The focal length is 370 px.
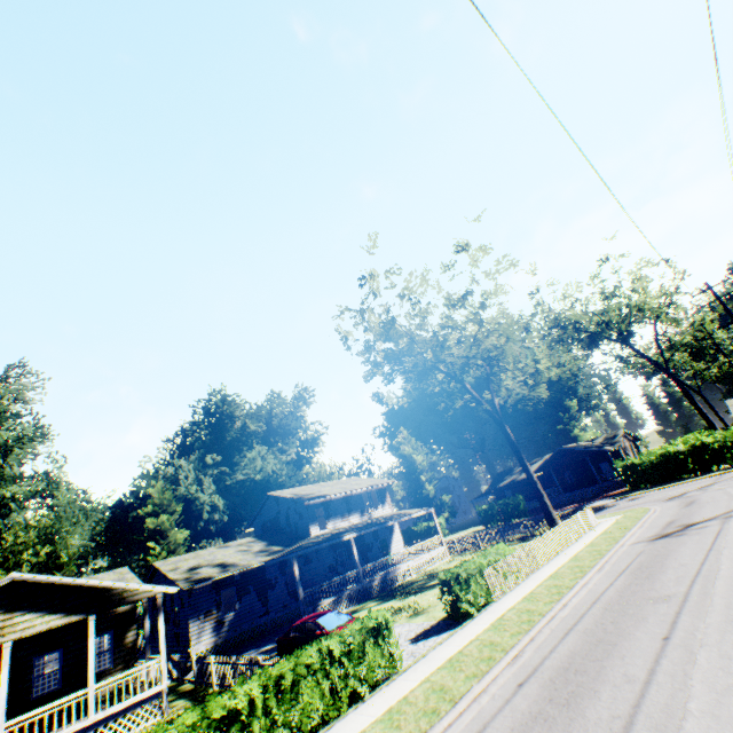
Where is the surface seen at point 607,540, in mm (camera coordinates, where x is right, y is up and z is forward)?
(13167, -9476, 20016)

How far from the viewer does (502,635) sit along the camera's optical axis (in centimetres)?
1187

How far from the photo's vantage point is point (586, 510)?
2581 cm

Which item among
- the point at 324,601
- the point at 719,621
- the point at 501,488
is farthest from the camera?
the point at 501,488

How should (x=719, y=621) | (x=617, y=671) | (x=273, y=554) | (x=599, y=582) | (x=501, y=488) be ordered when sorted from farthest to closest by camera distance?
(x=501, y=488)
(x=273, y=554)
(x=599, y=582)
(x=719, y=621)
(x=617, y=671)

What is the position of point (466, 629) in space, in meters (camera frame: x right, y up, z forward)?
(3.68, -9.65, 13.45)

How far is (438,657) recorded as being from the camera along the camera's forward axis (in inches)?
462

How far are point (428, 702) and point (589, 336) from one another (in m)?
52.6

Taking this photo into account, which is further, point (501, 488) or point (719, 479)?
point (501, 488)

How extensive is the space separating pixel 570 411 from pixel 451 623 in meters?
68.3

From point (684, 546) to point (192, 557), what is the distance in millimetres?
30274

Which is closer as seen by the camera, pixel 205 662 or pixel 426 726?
pixel 426 726

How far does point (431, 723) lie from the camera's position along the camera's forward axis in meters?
8.27

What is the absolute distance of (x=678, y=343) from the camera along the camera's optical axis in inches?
1833

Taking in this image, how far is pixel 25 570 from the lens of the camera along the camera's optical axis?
5966cm

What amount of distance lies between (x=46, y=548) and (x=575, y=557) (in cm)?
7627

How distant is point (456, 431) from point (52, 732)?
66.7 metres

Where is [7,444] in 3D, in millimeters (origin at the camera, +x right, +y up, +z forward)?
(-36004, -7867, 36750)

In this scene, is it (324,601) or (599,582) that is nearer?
(599,582)

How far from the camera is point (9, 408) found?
38.1 metres

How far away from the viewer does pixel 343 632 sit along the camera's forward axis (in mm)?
11172

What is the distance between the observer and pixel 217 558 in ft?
90.2

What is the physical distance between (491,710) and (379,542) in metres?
28.3
